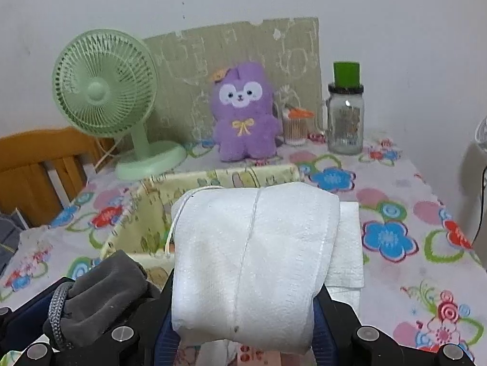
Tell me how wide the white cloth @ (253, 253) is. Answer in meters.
0.054 m
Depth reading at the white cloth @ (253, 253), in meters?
0.102 m
